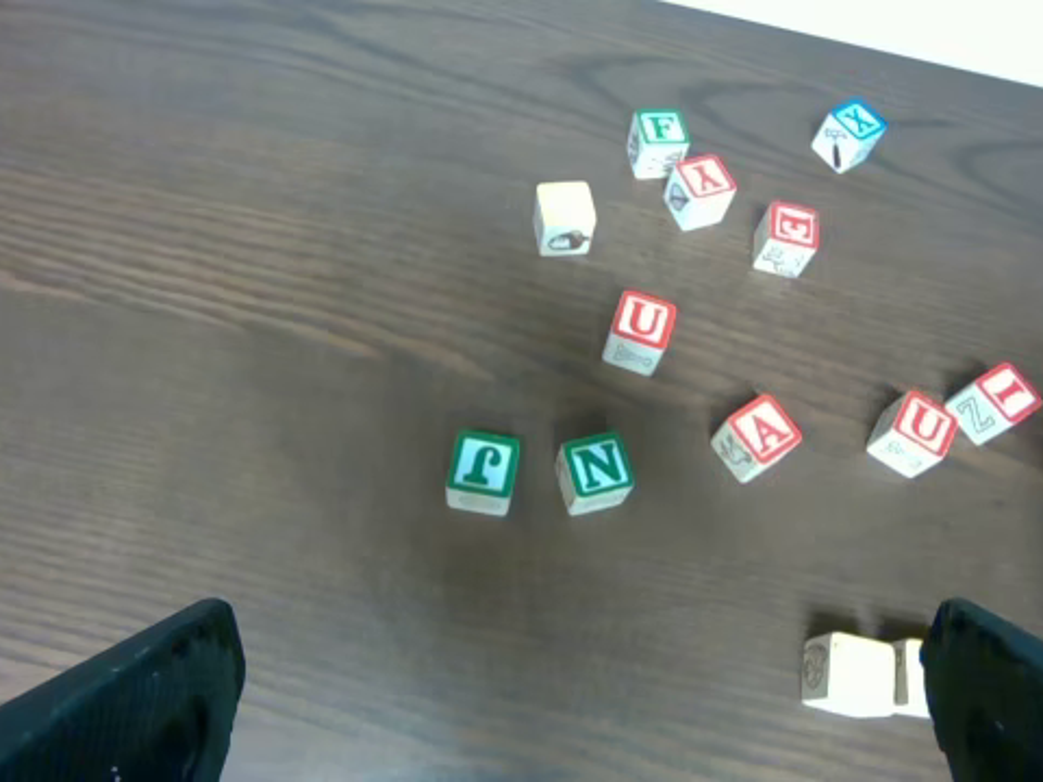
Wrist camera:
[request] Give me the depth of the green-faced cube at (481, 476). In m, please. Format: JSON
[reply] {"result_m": 0.328}
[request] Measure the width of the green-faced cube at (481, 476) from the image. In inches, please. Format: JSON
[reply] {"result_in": 1.2}
